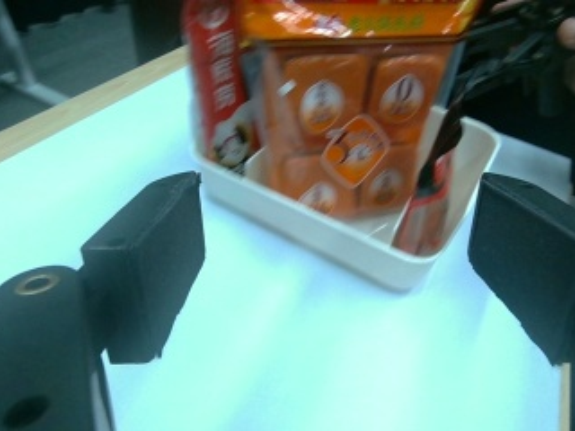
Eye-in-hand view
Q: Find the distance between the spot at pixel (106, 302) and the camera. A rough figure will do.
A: It's 74 millimeters away.
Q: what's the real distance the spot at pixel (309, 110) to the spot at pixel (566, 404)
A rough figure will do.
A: I'd say 266 millimeters.
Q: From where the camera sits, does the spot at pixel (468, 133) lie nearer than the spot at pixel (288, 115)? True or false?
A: False.
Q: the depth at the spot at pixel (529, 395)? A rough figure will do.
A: Its depth is about 253 millimeters.
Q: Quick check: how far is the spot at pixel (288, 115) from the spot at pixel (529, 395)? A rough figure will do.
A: About 253 millimeters.
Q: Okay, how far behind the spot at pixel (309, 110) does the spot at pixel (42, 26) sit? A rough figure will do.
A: By about 1852 millimeters.
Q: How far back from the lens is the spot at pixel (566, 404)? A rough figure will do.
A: The depth is 248 millimeters.
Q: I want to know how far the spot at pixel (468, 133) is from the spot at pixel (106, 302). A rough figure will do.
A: About 328 millimeters.
